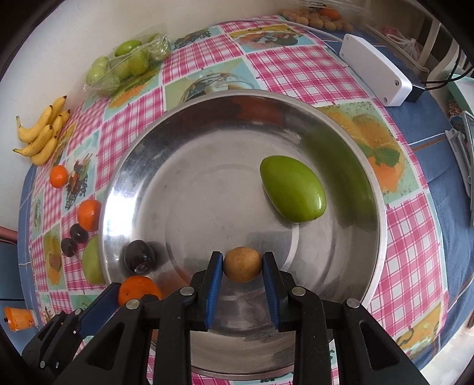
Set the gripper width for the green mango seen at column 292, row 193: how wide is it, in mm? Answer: ~36 mm
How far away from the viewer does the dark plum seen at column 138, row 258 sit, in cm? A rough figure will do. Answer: ~13 cm
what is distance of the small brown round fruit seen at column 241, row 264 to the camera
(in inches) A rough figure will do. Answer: ~4 in
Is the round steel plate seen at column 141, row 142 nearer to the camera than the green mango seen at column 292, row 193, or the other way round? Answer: The green mango
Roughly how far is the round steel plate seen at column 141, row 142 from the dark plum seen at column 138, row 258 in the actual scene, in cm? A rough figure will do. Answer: ~10 cm
